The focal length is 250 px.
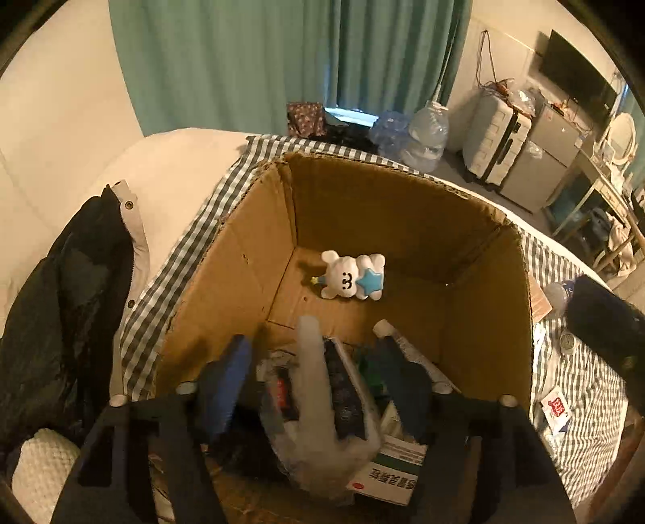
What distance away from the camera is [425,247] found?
231 mm

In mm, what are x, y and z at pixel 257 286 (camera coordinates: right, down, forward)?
(-51, 10, 227)

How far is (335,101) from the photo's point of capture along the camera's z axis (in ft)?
5.318

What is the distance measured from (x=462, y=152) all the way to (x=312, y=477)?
2027 millimetres

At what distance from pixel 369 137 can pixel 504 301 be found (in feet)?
4.891

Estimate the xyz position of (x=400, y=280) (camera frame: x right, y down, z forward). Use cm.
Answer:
(10.5, 0.6, 28.6)

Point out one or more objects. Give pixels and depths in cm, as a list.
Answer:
- cardboard box (258, 246): 20.5 cm

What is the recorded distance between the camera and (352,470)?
125 millimetres

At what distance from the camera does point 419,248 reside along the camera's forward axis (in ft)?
0.772

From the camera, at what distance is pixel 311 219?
253 millimetres

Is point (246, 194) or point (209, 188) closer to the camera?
point (246, 194)

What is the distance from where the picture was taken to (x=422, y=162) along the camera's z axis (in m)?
1.278

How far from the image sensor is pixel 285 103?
41.44 inches

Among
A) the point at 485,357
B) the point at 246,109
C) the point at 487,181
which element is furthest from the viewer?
the point at 487,181

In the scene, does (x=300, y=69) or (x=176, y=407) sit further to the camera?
(x=300, y=69)

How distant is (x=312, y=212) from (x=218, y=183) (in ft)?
0.699

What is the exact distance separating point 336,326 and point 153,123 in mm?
731

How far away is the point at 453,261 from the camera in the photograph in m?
0.232
